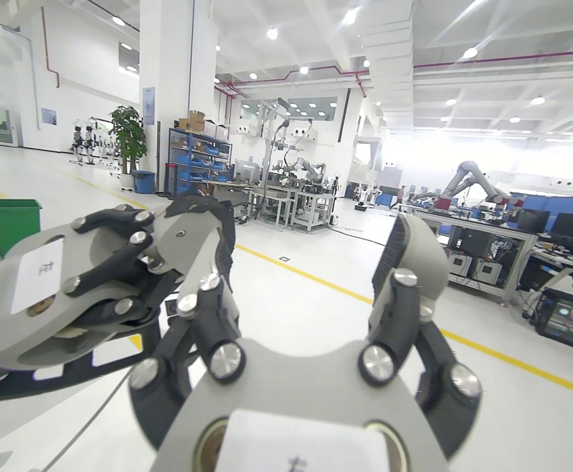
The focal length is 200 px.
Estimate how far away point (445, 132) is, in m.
6.401
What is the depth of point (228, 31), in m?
4.977
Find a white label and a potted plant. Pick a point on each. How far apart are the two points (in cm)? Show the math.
White label: pixel (259, 441), depth ≈ 4.1 cm
Potted plant: pixel (128, 125), depth ≈ 405.7 cm
Difference across the image ≈ 407.1 cm
Depth difference = 405.7 - 4.1 = 401.6 cm
Straight-line distance = sqrt(difference across the image^2 + depth difference^2) = sqrt(407.1^2 + 401.6^2) = 571.9 cm
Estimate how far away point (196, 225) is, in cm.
11.9
